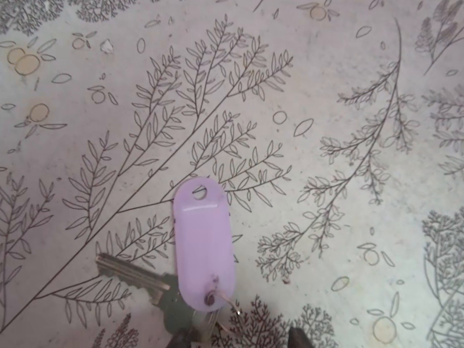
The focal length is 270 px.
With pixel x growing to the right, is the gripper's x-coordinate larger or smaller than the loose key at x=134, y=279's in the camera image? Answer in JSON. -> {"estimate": "larger"}
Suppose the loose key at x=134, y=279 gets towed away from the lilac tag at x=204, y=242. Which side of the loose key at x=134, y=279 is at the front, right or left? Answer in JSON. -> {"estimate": "left"}
